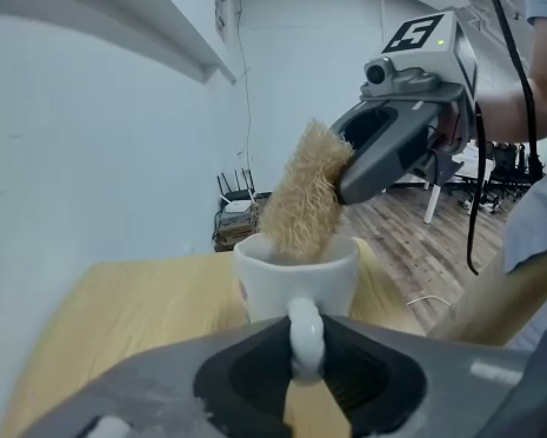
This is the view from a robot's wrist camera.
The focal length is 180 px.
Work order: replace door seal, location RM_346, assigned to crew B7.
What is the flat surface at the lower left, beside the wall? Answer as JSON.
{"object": "wooden tabletop"}
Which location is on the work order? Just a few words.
RM_346
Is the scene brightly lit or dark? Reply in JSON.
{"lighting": "bright"}
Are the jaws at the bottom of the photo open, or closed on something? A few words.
Closed on something
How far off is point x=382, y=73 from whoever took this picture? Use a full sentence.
From where the picture was taken, point x=382, y=73 is about 0.108 meters away.
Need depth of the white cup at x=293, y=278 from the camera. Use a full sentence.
The image puts the white cup at x=293, y=278 at a depth of 0.110 meters.
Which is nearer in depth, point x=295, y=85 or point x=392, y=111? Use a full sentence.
Between point x=295, y=85 and point x=392, y=111, the one that comes first in depth is point x=392, y=111.
